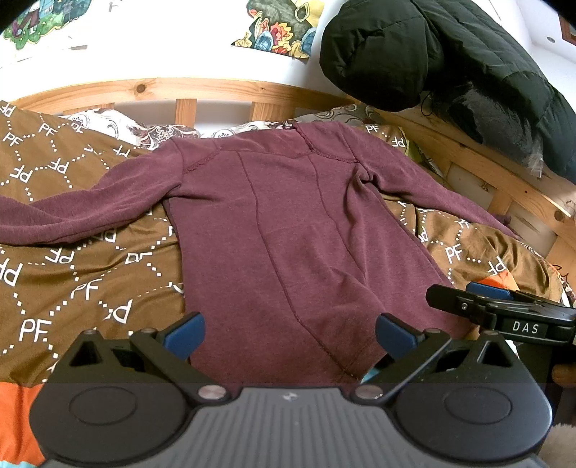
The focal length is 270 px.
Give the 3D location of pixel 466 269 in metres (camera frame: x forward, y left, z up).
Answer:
(0.350, -0.264, -0.031)

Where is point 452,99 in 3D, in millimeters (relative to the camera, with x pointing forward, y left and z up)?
(452, -354, 336)

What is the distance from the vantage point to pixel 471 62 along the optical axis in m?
0.32

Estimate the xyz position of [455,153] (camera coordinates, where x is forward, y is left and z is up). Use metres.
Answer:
(0.538, -0.395, 0.235)

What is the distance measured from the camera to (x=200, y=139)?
45.7 centimetres

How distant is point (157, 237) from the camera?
298 mm

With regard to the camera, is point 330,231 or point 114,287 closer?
point 114,287

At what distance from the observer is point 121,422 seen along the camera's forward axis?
1.58 inches

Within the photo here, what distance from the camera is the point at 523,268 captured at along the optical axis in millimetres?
318

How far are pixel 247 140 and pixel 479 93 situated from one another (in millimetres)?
499

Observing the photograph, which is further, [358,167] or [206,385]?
[358,167]

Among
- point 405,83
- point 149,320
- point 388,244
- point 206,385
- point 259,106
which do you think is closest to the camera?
point 206,385

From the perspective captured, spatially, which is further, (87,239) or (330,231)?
(330,231)

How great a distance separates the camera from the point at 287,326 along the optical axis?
0.24m

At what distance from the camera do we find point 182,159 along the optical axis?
39.6 centimetres

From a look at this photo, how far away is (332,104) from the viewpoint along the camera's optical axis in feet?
2.22

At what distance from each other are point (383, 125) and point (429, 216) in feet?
0.86

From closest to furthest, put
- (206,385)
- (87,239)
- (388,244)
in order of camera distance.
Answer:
(206,385) < (87,239) < (388,244)

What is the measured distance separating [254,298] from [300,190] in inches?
9.07

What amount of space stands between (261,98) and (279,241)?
1.386 ft

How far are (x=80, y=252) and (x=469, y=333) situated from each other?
0.47 m

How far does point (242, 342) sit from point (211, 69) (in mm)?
605

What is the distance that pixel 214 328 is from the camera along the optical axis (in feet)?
0.73
